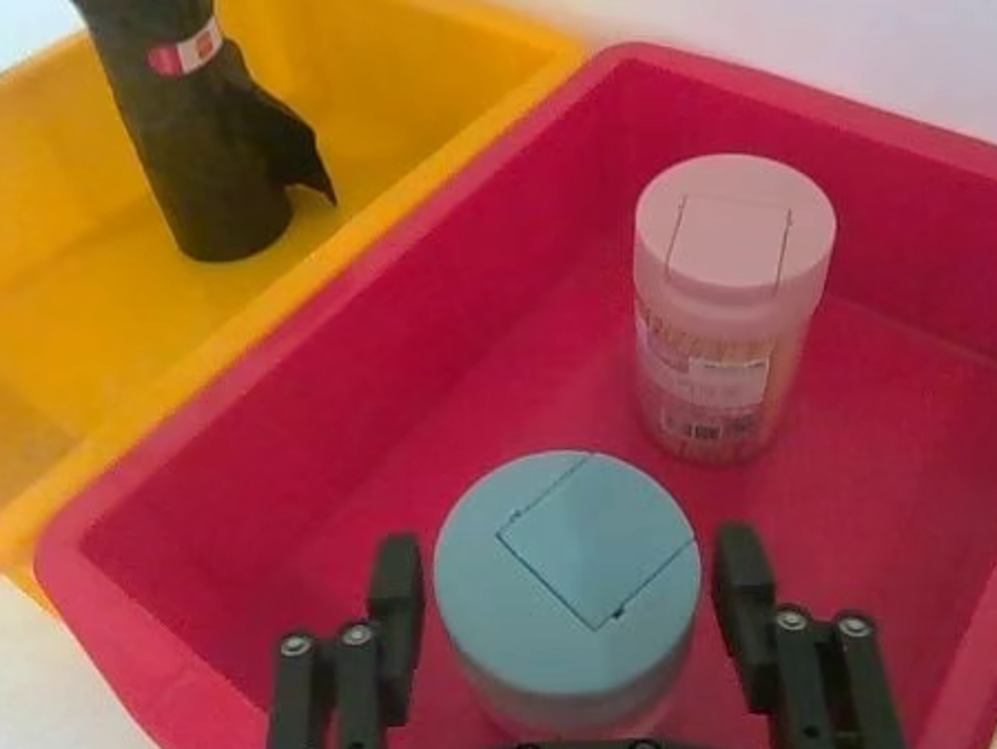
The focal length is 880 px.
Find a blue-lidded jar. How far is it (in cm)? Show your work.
Pixel: (561, 588)
Edge pixels: (568, 450), (568, 719)
Size in pixels = 719 − 450 = 269 px
True size ≈ 5.0 cm
Depth = focal length × true size ÷ size in pixels = 880 × 5.0 ÷ 269 = 16.4 cm
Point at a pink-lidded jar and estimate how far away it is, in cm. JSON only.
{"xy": [727, 304], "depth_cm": 20.7}
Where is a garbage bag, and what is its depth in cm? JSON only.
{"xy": [153, 38], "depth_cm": 26.5}
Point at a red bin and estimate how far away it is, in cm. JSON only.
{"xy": [927, 504], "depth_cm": 24.8}
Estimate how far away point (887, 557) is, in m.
0.240
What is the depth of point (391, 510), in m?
0.261
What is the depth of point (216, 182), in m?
0.310
